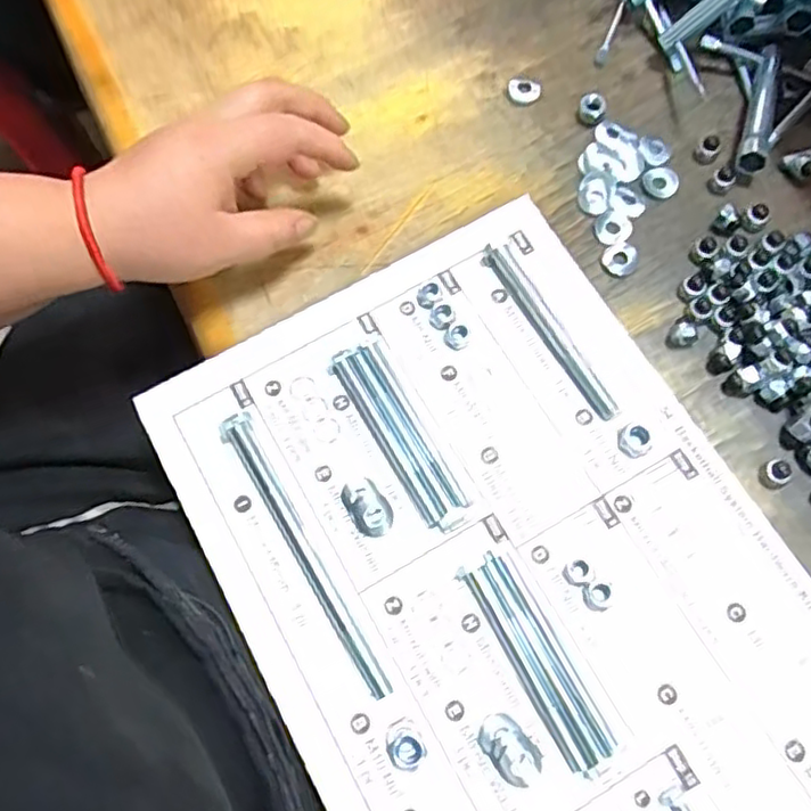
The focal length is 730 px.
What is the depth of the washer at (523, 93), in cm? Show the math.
Endpoints: (506, 91), (541, 91)
True size ≈ 2.1 cm
Size in pixels = 541 - 506 = 35 px
Distance = focal length × true size / size in pixels = 730 × 2.1 / 35 = 43.8 cm
